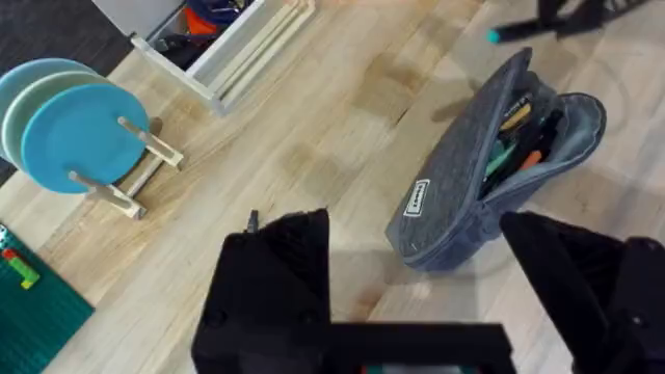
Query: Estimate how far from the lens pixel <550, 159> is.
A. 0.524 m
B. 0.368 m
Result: B
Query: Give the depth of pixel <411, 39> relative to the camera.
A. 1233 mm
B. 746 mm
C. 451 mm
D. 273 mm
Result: C
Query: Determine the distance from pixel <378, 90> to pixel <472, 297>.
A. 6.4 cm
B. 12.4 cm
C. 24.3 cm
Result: C
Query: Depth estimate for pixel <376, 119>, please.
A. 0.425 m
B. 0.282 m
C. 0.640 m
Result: A
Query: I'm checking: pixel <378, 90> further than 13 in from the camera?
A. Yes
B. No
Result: A
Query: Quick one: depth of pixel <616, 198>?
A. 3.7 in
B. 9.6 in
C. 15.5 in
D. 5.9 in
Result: C
